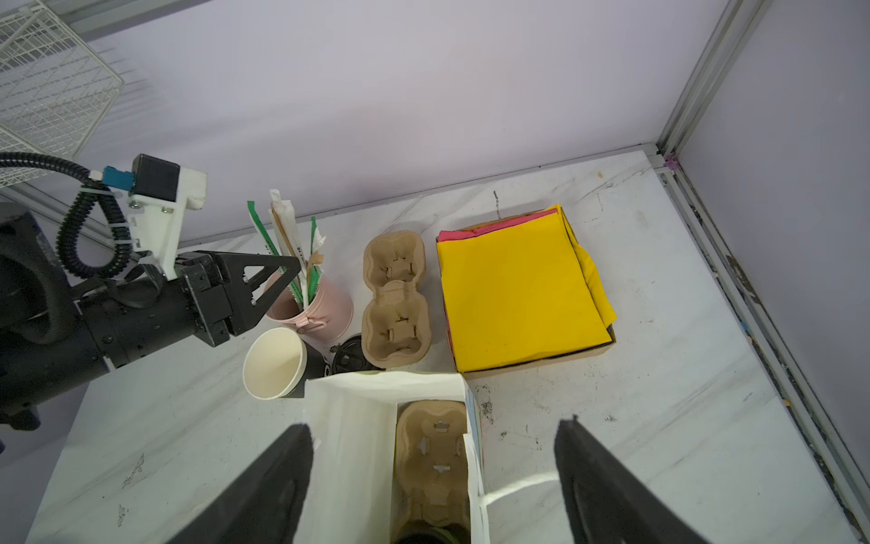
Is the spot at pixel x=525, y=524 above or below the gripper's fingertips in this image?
Below
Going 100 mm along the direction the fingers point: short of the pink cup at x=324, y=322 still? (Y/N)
Y
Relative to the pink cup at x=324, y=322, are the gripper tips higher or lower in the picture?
Lower
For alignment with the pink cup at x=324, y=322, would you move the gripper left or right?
Left
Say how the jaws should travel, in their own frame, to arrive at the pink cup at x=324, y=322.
Left by 155 mm, down by 195 mm, forward by 315 mm
